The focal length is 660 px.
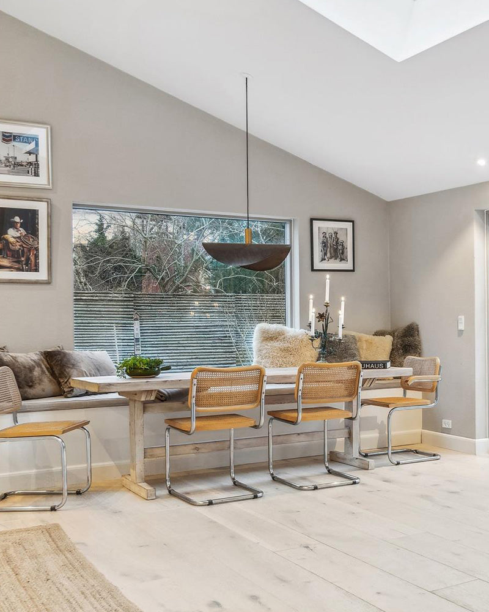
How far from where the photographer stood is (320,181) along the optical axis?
618 cm

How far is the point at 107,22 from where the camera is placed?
4695 mm

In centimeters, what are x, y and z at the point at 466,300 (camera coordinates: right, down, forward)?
(189, -5, 562)

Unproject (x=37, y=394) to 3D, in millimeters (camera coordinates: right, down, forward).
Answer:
(-1428, 609, 4559)

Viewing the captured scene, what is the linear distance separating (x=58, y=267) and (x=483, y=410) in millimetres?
3671

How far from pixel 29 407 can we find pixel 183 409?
1.02 metres

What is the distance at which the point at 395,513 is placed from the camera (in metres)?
3.79

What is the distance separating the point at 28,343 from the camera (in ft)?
16.0

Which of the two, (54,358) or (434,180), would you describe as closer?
(54,358)

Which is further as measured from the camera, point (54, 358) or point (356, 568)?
point (54, 358)

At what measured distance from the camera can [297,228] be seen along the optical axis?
6062 millimetres

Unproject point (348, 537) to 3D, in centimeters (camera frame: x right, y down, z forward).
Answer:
(52, 117, 334)

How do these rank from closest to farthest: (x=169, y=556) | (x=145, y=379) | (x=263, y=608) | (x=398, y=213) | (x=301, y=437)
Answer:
(x=263, y=608) < (x=169, y=556) < (x=145, y=379) < (x=301, y=437) < (x=398, y=213)

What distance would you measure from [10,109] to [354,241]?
10.7 ft

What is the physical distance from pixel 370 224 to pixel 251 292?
4.67 feet

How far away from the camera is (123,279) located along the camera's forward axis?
5422mm

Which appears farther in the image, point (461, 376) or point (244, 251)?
point (461, 376)

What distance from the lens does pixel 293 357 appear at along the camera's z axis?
222 inches

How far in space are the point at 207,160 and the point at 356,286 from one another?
187 cm

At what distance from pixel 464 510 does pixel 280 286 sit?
9.27 ft

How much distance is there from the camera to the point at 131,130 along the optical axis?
5336 millimetres

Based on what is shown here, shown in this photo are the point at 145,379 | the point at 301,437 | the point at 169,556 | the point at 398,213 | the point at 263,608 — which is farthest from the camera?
the point at 398,213

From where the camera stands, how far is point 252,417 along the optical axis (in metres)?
5.15
